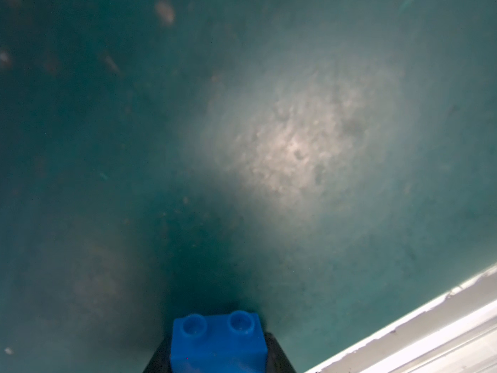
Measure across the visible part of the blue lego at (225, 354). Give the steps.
True size ~ 3.0 cm
Endpoints: (170, 354), (267, 354)
Apparent size = 267 - 170 = 97 px
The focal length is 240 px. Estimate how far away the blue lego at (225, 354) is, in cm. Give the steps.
Distance from the camera = focal length * true size / apparent size = 240 * 3.0 / 97 = 7.4 cm
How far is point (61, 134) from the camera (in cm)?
6.1
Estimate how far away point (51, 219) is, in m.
0.071
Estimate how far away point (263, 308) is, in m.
0.093
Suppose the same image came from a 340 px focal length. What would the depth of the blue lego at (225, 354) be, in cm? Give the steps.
Distance from the camera = focal length * true size / apparent size = 340 * 3.0 / 97 = 10.5 cm
